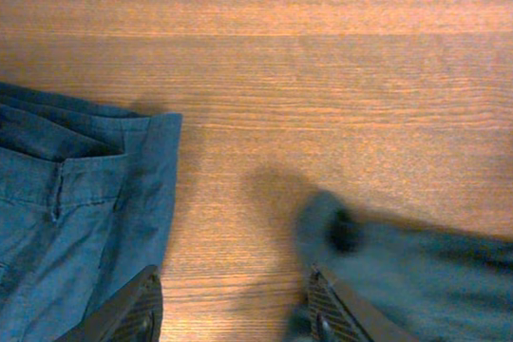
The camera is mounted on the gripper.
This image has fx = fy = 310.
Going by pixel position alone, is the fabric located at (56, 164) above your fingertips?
Yes.
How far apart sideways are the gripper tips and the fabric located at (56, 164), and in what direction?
Left 6.0 inches.
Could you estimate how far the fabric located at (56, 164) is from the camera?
10.2 inches.
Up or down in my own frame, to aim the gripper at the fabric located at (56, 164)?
Down.
